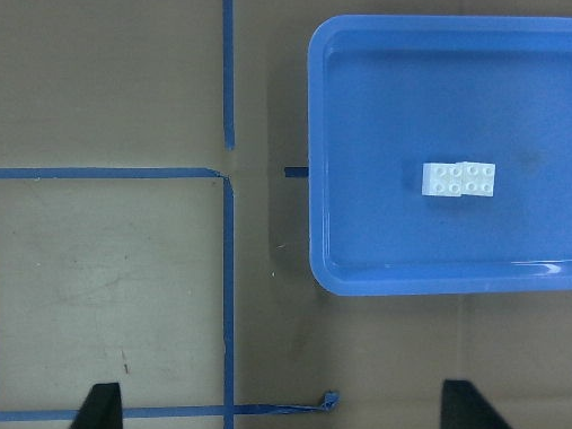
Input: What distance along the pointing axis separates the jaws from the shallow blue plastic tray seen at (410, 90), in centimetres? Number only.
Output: 38.6
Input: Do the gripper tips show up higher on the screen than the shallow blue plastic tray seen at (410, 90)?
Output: no
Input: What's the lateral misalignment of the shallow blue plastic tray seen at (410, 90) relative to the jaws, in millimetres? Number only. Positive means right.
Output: 153
